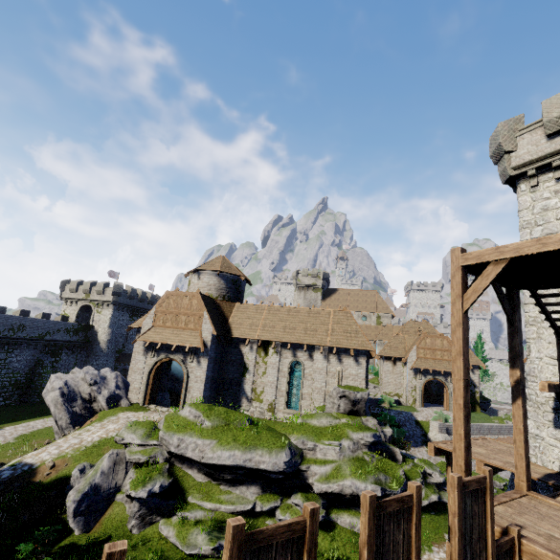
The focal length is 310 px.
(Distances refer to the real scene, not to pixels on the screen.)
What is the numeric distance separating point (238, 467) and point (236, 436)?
1.55 meters

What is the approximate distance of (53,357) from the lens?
41967mm

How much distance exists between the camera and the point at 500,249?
272 inches

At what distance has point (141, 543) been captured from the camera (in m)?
13.7

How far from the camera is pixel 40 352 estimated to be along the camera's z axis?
4031 cm

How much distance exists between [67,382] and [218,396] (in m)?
11.1

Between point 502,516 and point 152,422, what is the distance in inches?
680

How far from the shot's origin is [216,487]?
15.9 m

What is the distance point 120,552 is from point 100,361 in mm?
50891

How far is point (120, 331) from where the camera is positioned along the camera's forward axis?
49329 millimetres

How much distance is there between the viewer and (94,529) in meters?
14.2

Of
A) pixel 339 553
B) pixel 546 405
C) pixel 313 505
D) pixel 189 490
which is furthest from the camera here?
pixel 189 490

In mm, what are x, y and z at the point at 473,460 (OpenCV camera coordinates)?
(17733, 16668, 27434)

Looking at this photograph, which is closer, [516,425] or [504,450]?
[516,425]

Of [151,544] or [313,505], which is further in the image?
[151,544]

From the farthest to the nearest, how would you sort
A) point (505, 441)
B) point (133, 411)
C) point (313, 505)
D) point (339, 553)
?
point (133, 411), point (505, 441), point (339, 553), point (313, 505)

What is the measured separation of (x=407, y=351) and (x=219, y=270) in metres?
28.6

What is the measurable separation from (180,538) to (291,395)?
12.4m

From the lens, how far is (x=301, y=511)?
15.2m

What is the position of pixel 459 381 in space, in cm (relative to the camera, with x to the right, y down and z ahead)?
(422, 240, 706)

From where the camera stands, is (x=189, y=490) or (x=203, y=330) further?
(x=203, y=330)

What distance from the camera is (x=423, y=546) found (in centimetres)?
1568

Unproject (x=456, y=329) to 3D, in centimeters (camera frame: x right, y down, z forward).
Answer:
(430, 124, 738)
